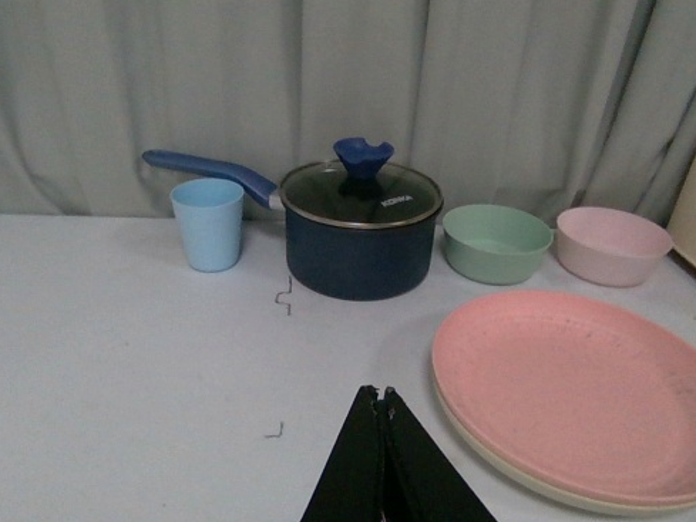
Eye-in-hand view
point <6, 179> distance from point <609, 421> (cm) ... 69.5
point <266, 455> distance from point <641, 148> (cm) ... 53.4
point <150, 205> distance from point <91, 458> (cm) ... 37.6
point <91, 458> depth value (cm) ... 39.5
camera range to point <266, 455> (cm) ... 40.3
